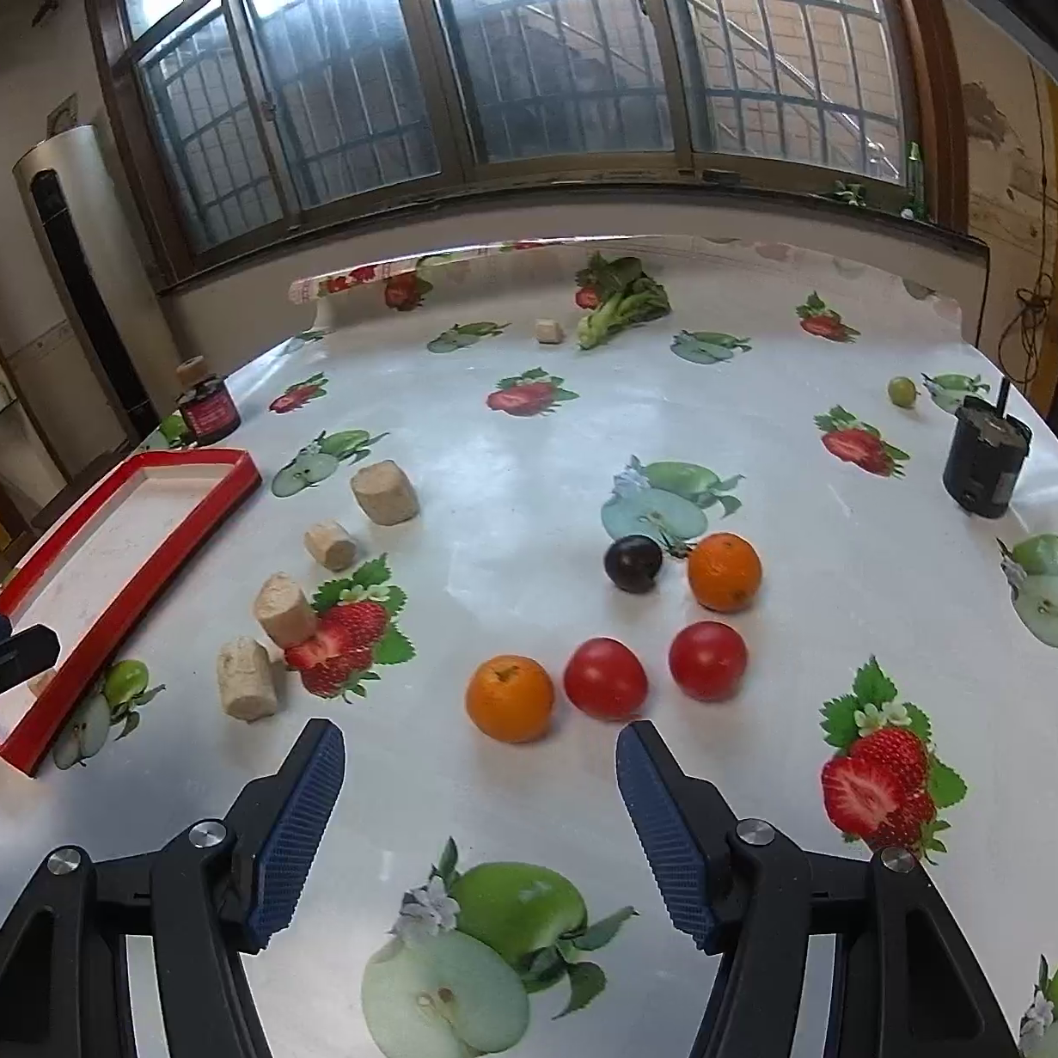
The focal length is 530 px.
Q: Plotting raw top-origin pixel (x, y) centers on a standard y-up chart, which point sits nearer the chart's top, the small green fruit seen at x=517, y=909 or the red tomato seen at x=603, y=676?
1) the small green fruit
2) the red tomato
A: 1
Q: If this image loads line by line from the bottom up, which of the small green fruit seen at x=517, y=909 or the red tomato seen at x=603, y=676 appears on screen first?
1) the small green fruit
2) the red tomato
A: 1
